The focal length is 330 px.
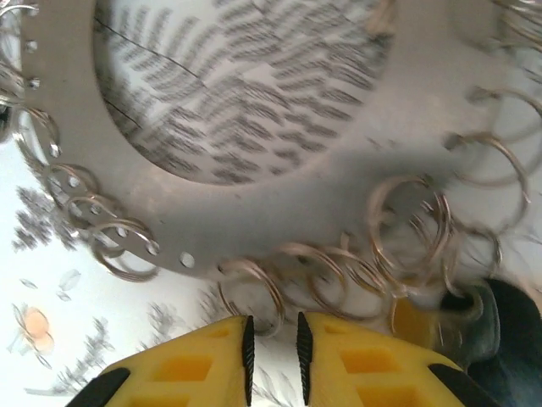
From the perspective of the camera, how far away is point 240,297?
3.87 inches

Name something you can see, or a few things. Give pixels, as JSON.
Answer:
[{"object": "keyring", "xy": [306, 251]}]

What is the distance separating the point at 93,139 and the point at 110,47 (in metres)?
0.030

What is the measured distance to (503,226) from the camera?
0.082m

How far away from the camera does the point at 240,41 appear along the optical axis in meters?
0.097

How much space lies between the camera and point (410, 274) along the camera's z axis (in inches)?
3.44

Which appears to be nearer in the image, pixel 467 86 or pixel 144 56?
pixel 467 86

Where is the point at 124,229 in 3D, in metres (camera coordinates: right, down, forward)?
(-0.048, 0.008, 0.107)

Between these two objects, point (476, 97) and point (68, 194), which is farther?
point (68, 194)

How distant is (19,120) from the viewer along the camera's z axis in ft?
0.379

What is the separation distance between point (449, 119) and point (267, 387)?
0.090 meters

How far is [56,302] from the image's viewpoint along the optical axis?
0.114 metres

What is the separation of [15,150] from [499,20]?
155 millimetres

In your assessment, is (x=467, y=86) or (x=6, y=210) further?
(x=6, y=210)

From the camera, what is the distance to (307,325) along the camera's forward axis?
0.081 m

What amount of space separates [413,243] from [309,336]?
0.119 feet

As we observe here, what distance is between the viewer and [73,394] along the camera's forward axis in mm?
113

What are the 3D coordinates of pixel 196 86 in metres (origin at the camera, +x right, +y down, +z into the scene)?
(-0.023, -0.036, 0.100)
